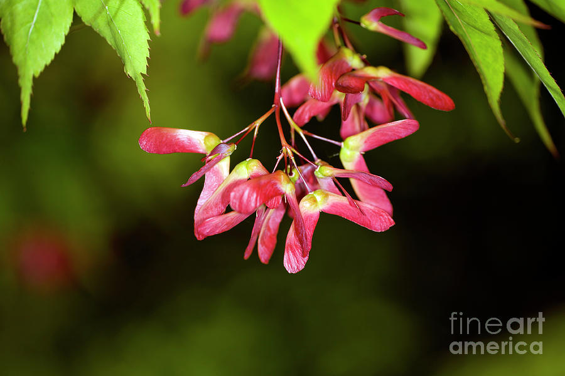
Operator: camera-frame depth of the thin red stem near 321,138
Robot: 0.117 meters.
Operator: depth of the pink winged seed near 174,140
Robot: 0.119 meters.
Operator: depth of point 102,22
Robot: 0.104 meters.
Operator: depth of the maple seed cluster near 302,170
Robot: 0.121 meters.
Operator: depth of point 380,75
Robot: 0.118 meters.
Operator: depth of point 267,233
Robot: 0.119 meters.
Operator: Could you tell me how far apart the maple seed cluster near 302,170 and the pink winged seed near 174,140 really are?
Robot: 0.026 meters or so.
